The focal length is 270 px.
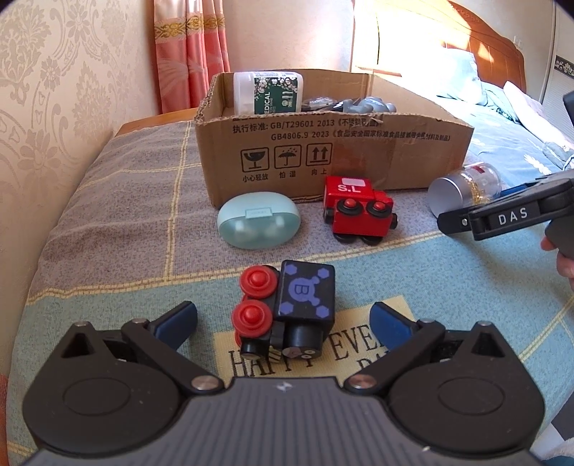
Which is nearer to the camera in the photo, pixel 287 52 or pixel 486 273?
pixel 486 273

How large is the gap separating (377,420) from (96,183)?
0.32 metres

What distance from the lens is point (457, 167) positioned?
222 mm

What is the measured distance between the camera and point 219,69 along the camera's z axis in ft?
2.81

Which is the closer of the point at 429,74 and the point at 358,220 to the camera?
the point at 358,220

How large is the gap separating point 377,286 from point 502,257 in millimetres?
138

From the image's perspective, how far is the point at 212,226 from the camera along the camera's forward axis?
0.659 feet

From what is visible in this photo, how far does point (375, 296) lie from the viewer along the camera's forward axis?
0.16 meters

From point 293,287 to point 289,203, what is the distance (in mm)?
81

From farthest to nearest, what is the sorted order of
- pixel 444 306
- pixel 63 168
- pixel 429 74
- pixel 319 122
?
pixel 429 74 > pixel 63 168 > pixel 319 122 > pixel 444 306

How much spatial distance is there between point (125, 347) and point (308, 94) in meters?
0.41

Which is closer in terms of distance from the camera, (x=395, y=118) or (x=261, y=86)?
(x=395, y=118)

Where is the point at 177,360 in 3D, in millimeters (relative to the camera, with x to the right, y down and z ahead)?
(-31, 35, 68)

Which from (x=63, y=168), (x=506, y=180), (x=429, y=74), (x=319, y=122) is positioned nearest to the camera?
(x=319, y=122)

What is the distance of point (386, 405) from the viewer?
0.05m

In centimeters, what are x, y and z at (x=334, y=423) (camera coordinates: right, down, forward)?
(1.1, 3.8, 4.6)

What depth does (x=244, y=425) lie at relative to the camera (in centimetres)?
4.6

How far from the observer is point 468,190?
0.605ft

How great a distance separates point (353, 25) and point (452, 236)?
4.573 ft

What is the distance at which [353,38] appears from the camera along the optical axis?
1056mm

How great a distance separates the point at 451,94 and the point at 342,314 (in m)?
1.53

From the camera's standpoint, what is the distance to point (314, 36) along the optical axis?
3.679 ft

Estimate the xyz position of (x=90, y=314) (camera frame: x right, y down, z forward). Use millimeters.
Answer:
(-130, 50, 142)
